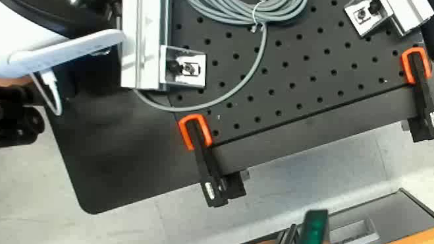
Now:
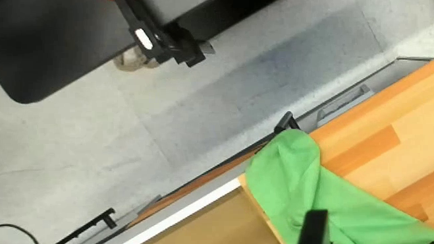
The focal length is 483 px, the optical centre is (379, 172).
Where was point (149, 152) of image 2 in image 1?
[152, 226]
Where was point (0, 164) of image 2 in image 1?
[9, 210]
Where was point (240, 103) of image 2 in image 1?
[249, 199]
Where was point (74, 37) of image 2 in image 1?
[148, 169]
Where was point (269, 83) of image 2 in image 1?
[280, 187]
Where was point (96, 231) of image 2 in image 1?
out of view
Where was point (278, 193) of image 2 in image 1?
out of view
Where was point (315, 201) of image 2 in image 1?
out of view
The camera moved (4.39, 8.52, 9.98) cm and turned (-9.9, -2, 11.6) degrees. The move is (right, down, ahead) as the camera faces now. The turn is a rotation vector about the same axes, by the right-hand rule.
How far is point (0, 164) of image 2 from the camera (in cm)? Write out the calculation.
In image 1: (9, 210)
Lens distortion: small
With the camera's turn undone = (9, 210) rotated by (9.9, 2, -11.6) degrees = (45, 196)
Disparity in x = 45 − 0 = 45 px
Pixels from centre = 45 − 379 = -334 px
Depth = (focal length × move right − pixels from centre × move ahead) ÷ disparity = (483 × 4.39 − (-334) × 9.98) ÷ 45 = (2120.37 − (-3333.32)) ÷ 45 = 5453.69 ÷ 45 = 121.2 cm
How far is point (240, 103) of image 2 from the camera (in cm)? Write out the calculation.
In image 1: (249, 199)
Lens distortion: small
With the camera's turn undone = (249, 199) rotated by (9.9, 2, -11.6) degrees = (266, 140)
Disparity in y = 140 − 103 = 37 px
Pixels from centre = 140 − 172 = -32 px
Depth = (focal length × move down − pixels from centre × move ahead) ÷ disparity = (483 × 8.52 − (-32) × 9.98) ÷ 37 = (4115.16 − (-319.36)) ÷ 37 = 4434.52 ÷ 37 = 119.9 cm
